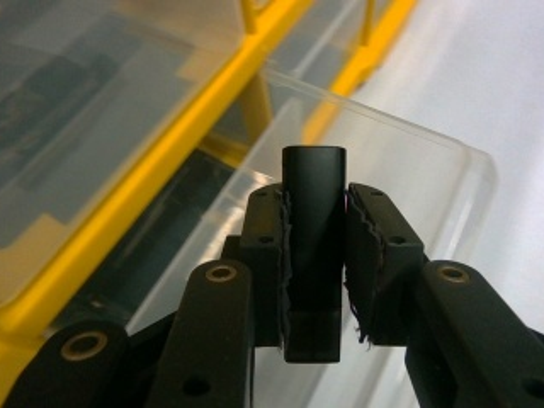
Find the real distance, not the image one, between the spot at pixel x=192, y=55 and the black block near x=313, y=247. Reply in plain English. The straight-line distance between the spot at pixel x=192, y=55 and the black block near x=313, y=247 is 7.0 centimetres.
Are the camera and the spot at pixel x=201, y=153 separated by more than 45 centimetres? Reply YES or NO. NO
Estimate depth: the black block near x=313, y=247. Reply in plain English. By my estimate, the black block near x=313, y=247 is 9.1 centimetres from the camera.
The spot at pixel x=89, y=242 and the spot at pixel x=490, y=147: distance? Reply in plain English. Taking depth into account, the spot at pixel x=89, y=242 and the spot at pixel x=490, y=147 are 24.4 centimetres apart.
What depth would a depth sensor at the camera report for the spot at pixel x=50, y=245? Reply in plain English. The range from the camera to the spot at pixel x=50, y=245 is 9.6 centimetres.
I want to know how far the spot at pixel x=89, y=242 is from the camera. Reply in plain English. The estimated depth of the spot at pixel x=89, y=242 from the camera is 10.3 centimetres.
